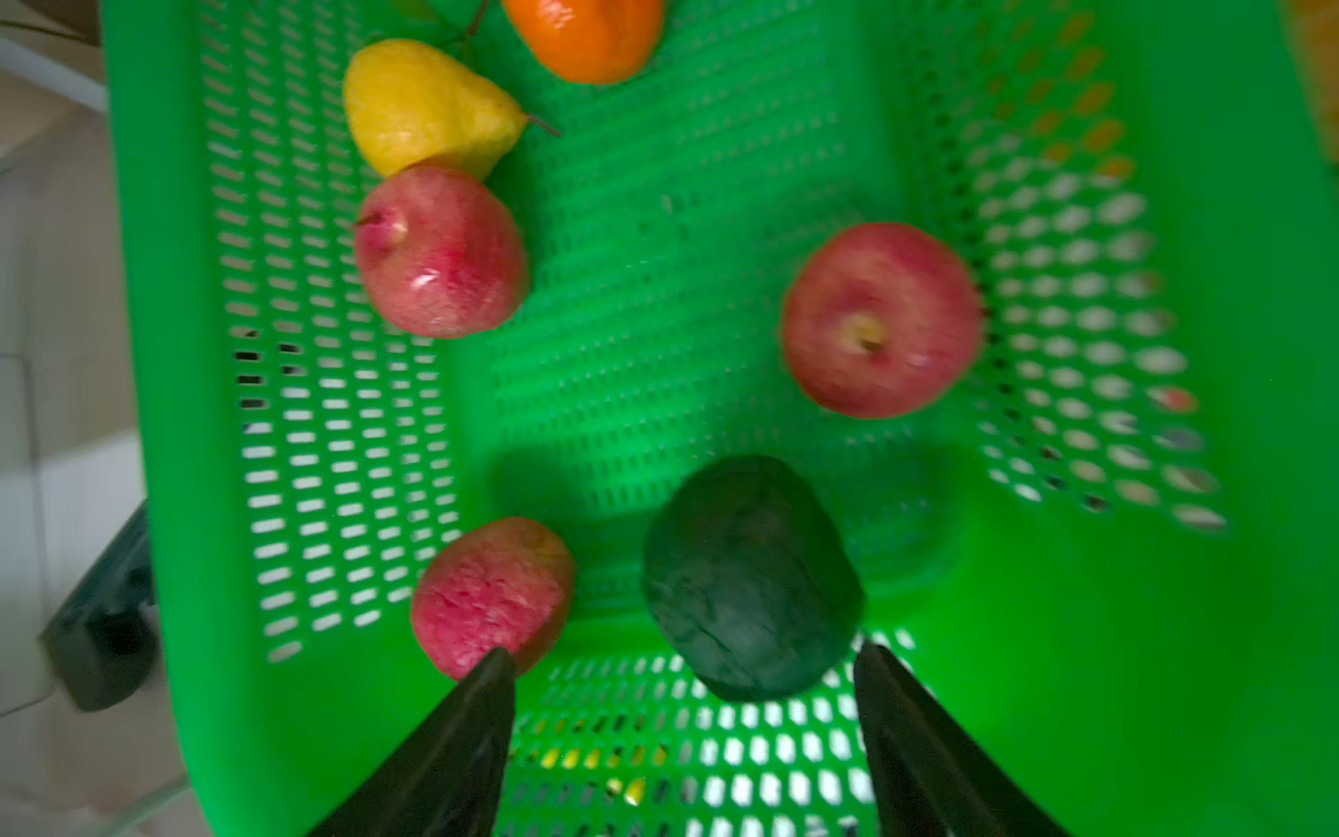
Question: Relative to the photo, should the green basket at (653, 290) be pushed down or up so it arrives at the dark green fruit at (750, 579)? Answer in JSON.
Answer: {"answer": "down"}

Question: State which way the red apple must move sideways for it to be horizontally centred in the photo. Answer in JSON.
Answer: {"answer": "left"}

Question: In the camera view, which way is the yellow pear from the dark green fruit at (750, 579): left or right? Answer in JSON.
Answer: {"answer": "left"}

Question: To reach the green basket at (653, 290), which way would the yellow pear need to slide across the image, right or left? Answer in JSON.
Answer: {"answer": "right"}

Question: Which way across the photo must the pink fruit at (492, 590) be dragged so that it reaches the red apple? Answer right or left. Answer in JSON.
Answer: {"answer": "right"}

